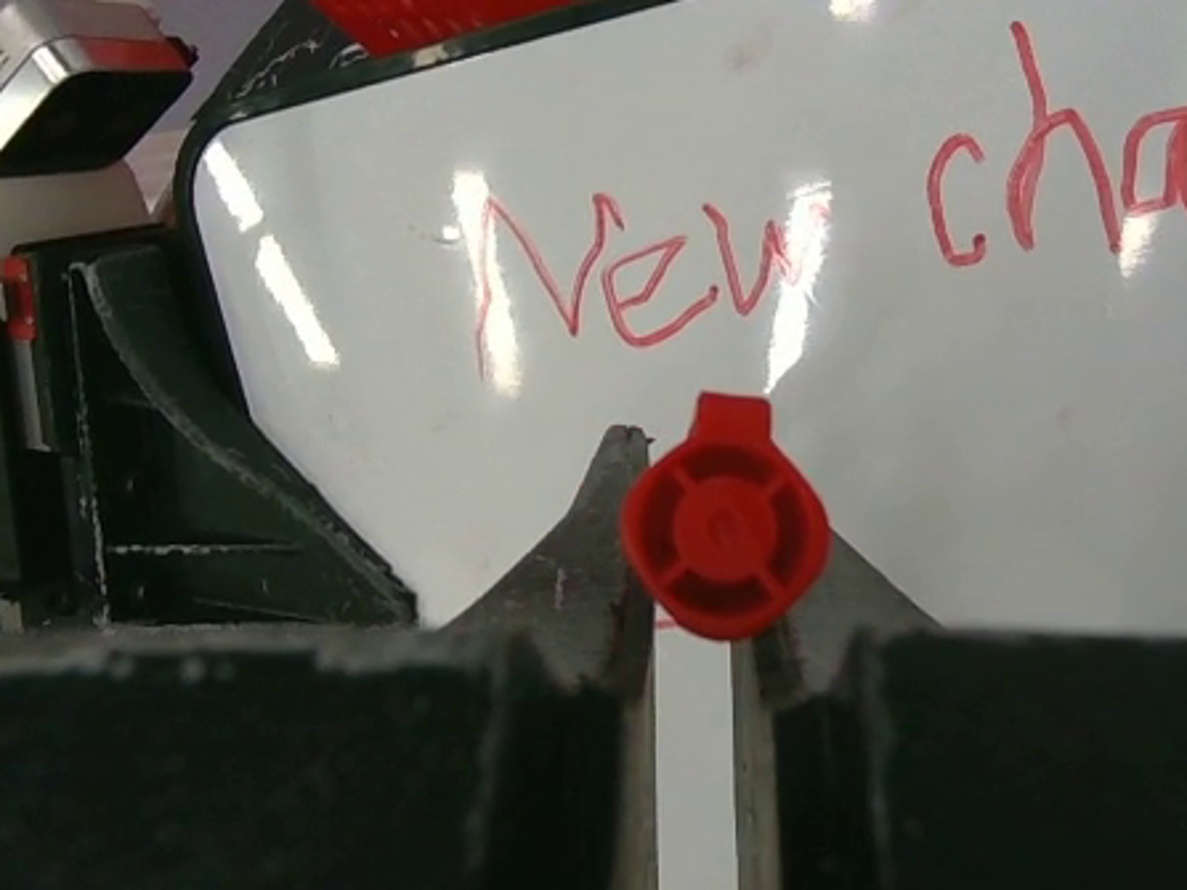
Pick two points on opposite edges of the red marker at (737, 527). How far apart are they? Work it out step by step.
Real span: about 1.4 cm
Opposite edges: (668, 458), (803, 593)
Apparent span = sqrt((803 - 668)^2 + (593 - 458)^2) = 191 px
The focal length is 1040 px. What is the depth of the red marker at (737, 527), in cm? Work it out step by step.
Depth = focal length * real span / apparent span = 1040 * 1.4 / 191 = 7.6 cm
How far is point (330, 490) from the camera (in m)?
0.27
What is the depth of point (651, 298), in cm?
23.3
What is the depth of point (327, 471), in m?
0.27
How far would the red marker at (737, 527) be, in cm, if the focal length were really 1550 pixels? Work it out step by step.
Depth = focal length * real span / apparent span = 1550 * 1.4 / 191 = 11.4 cm
